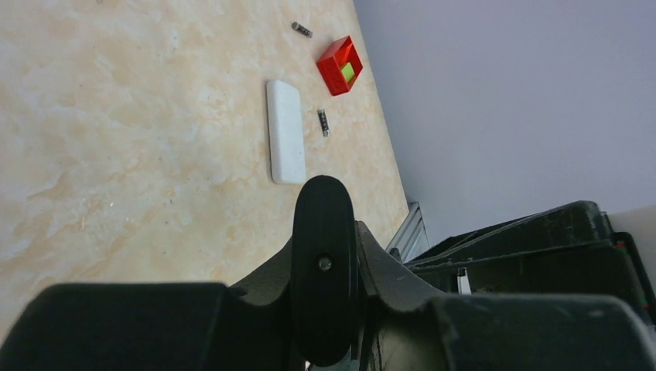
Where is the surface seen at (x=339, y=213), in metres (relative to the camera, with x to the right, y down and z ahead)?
(0.002, 0.007, 0.080)

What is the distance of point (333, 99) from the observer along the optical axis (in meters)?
0.58

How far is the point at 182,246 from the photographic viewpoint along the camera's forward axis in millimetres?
302

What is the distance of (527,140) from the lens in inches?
27.77

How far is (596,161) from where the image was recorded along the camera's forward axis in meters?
0.66

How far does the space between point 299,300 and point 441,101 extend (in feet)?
2.48

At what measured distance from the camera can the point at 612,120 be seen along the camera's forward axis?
2.064 feet

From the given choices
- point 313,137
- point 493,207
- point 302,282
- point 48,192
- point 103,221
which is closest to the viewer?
point 302,282

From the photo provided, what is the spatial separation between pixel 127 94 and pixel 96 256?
133mm

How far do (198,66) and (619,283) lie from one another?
1.225ft

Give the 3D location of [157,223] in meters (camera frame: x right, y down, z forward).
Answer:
(-0.151, 0.033, 0.284)

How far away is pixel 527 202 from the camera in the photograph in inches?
29.50

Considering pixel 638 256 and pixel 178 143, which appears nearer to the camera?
pixel 638 256

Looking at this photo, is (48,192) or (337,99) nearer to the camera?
(48,192)

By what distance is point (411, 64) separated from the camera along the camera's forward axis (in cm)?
75.4

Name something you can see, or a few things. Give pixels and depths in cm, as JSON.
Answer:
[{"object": "white flat slab", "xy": [285, 130], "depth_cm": 42.5}, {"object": "table", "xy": [139, 140], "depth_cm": 28.1}, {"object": "loose battery", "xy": [323, 122], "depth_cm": 53.0}, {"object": "yellow-green block", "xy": [348, 72], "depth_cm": 59.0}]

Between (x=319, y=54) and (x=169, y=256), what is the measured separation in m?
0.41

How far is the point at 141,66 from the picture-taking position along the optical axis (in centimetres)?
29.1
